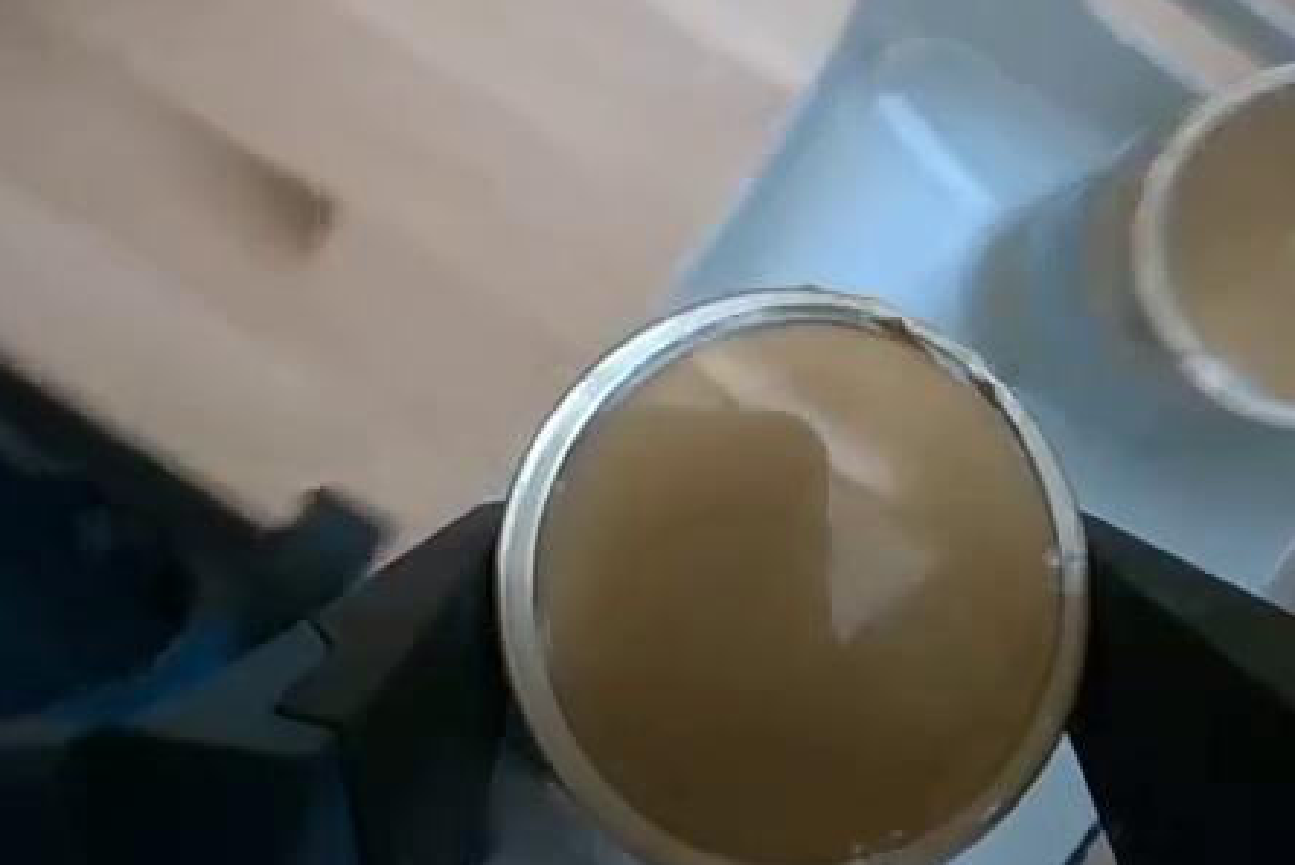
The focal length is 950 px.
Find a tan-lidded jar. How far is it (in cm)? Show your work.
Position in the image: (793, 551)
Endpoints: (499, 594), (1084, 594)
Span in the image = 1084 - 499 = 585 px
Physical span ~ 5.5 cm
Distance from the camera = focal length * physical span / span in the image = 950 * 5.5 / 585 = 8.9 cm
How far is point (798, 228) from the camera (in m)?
0.269
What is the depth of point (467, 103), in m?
0.278
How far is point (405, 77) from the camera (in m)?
0.279
